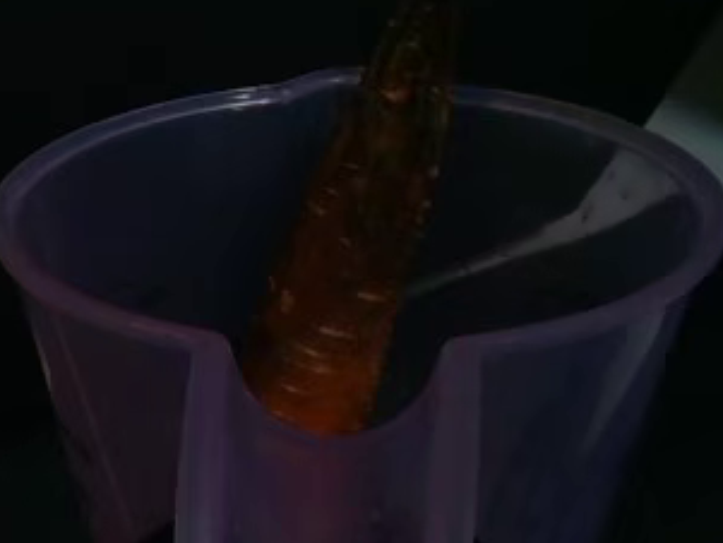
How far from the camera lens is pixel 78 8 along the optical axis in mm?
290

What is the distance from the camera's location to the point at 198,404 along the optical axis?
0.277ft

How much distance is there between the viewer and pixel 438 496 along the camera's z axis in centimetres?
7.7

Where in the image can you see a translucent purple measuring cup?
(361, 440)

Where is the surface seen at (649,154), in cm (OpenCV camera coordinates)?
(3.9, -1.6, 14.4)

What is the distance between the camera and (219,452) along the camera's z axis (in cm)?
8.2

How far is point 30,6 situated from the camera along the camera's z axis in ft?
0.922

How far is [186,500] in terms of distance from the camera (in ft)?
0.265

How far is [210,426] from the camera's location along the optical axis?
83 mm

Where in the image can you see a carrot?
[361,212]

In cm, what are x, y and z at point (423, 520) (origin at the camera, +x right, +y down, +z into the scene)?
(0.5, 2.0, 7.9)

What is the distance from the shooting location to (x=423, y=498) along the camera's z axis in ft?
0.260
